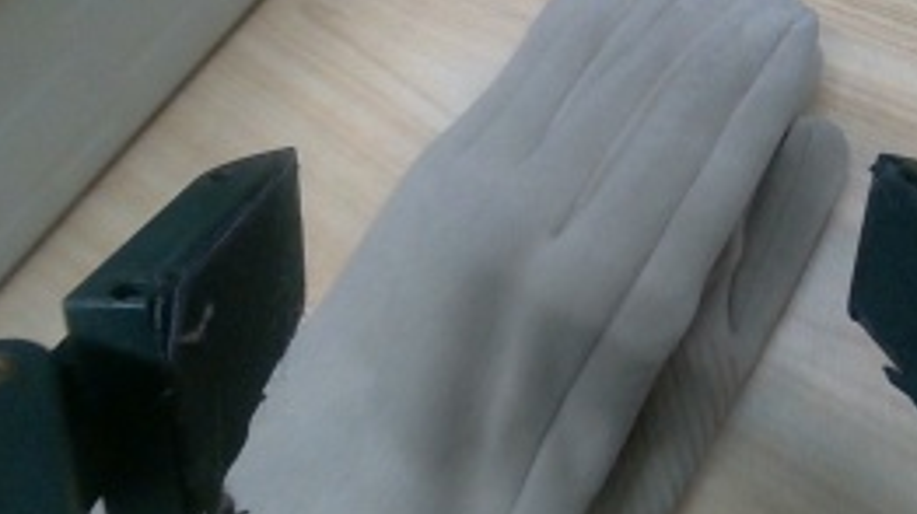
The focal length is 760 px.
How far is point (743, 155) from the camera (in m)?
0.161
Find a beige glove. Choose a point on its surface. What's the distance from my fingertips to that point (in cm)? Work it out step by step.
Where the fingertips would meet: pixel (563, 208), depth ≈ 11.2 cm
Beige glove: pixel (484, 344), depth ≈ 15.3 cm
Forward = object depth − fingertip depth = 15.3 − 11.2 = 4.1 cm
Right of the fingertips ≈ -1.2 cm
Down from the fingertips ≈ 3.0 cm
Total distance = √(forward² + right² + down²) = √(4.1² + (-1.2)² + 3.0²) = 5.2 cm
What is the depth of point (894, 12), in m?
0.205
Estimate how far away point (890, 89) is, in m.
0.194
